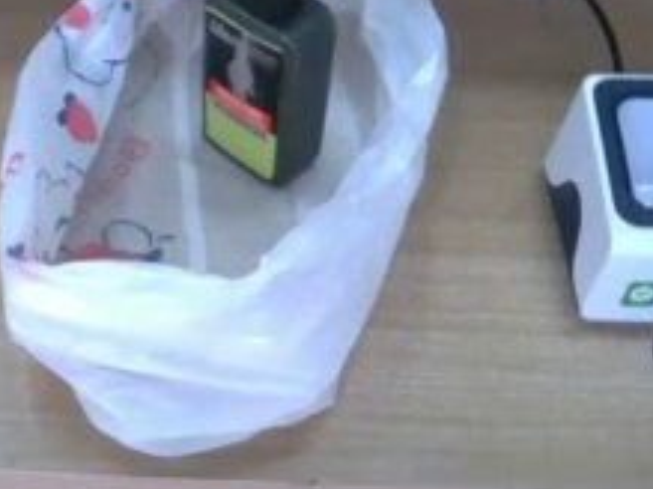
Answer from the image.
Query: Distance of the surface at (x=642, y=272) from the lens?
a) 40.2 inches
b) 19.5 inches
Result: b
Query: Work out whether the shopping bag at (x=189, y=350) or the surface at (x=588, y=350) is the more distant one.
a) the surface at (x=588, y=350)
b) the shopping bag at (x=189, y=350)
Result: a
Query: So how far away from us is the surface at (x=648, y=398) in this picture?
a) 61.1 inches
b) 28.4 inches
c) 19.4 inches
d) 41.7 inches
Result: c
Query: Which is farther out, the surface at (x=174, y=341) or the surface at (x=37, y=7)?
a) the surface at (x=174, y=341)
b) the surface at (x=37, y=7)
Result: b
Query: What distance is there between the shopping bag at (x=189, y=350) and the surface at (x=642, y=272)?
a) 5.4 inches
b) 8.8 inches
Result: b
Query: How much distance lies between the surface at (x=588, y=350) and the surface at (x=648, y=398), point to point?
a) 0.9 inches
b) 1.4 inches
Result: b
Query: Let me know whether the surface at (x=636, y=165) is farther from the camera than 30 inches.
a) Yes
b) No
Result: b
